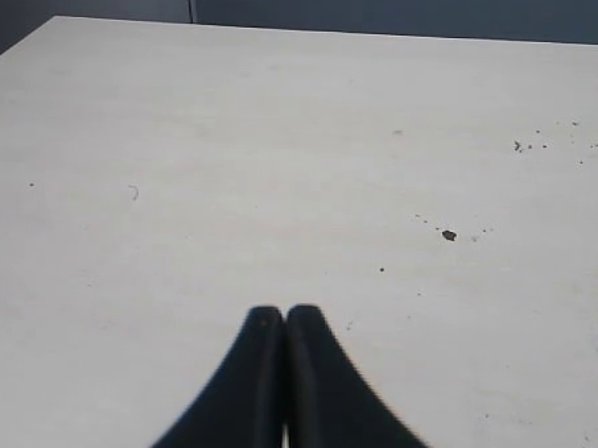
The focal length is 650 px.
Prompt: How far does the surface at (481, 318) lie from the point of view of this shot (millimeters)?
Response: 353 mm

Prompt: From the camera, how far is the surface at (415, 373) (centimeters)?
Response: 32.4 cm

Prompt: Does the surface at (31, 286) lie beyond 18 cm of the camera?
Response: Yes

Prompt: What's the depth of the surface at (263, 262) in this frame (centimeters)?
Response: 38.5 cm

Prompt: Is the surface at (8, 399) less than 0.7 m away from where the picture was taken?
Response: Yes

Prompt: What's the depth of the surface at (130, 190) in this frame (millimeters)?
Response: 443 mm

